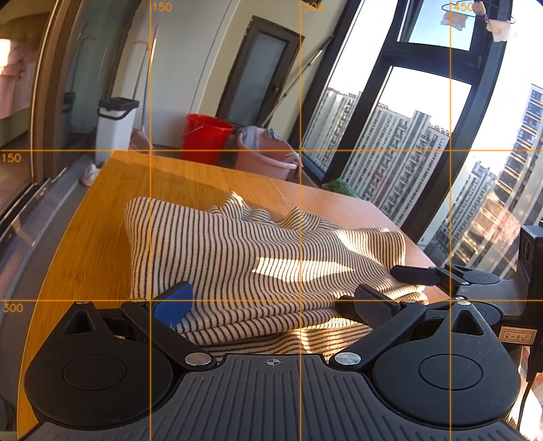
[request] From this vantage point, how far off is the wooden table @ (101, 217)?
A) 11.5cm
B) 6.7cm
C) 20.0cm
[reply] C
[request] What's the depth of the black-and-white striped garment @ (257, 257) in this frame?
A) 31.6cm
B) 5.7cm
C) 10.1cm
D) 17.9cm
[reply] D
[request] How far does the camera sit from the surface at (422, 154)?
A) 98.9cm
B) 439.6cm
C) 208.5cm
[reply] A
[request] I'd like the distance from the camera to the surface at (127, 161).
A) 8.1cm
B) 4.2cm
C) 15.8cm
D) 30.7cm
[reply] D
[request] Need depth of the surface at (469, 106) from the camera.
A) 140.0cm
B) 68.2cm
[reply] B
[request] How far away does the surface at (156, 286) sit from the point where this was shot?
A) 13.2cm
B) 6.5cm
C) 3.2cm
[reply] A
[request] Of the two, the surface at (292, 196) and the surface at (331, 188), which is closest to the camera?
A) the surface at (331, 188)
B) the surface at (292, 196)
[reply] B
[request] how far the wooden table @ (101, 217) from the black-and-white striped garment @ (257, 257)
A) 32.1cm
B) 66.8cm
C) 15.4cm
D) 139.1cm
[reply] C
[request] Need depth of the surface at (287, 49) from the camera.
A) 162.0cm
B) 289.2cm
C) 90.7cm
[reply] A
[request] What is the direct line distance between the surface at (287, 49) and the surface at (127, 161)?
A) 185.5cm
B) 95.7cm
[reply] A
